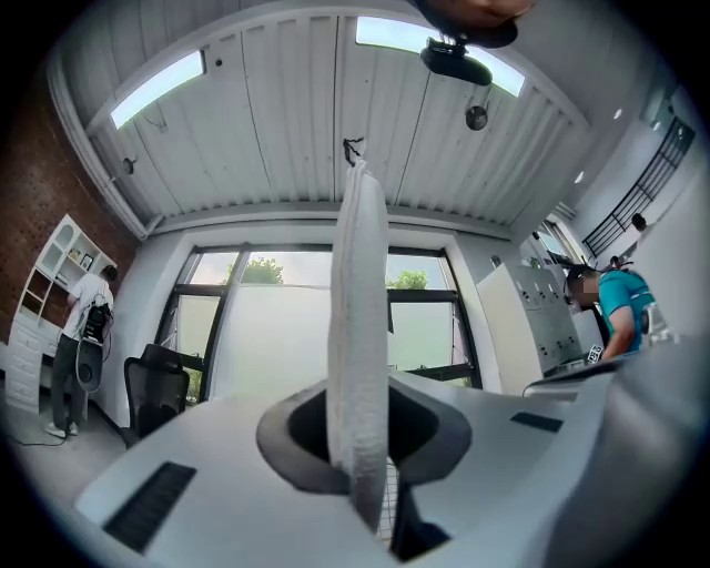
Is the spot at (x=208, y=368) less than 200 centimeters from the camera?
Yes

